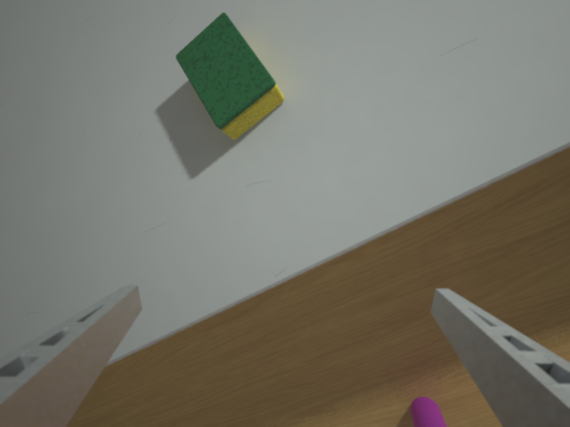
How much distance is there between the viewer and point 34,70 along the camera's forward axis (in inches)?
15.03

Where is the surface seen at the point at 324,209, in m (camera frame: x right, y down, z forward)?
(0.033, -0.003, 0.226)

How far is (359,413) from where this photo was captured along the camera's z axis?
0.950 meters

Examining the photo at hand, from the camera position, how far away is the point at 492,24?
20.5cm

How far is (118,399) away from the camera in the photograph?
1268mm

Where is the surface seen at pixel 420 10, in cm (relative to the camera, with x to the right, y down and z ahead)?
(11.1, -16.7, 22.4)

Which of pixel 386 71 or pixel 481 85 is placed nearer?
pixel 481 85

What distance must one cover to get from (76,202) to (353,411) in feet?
3.501

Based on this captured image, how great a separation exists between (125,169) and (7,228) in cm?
20.0

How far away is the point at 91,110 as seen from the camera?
33.3 cm

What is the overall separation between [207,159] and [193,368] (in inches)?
47.04

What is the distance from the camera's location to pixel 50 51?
0.376 m

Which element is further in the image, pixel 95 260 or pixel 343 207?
pixel 95 260

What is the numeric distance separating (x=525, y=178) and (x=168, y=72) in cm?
108.9

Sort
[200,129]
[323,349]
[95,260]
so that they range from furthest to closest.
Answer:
[323,349]
[95,260]
[200,129]

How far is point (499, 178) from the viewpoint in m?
0.191

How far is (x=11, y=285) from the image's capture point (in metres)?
0.335

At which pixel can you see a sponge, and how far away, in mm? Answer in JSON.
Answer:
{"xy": [229, 77], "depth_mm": 237}
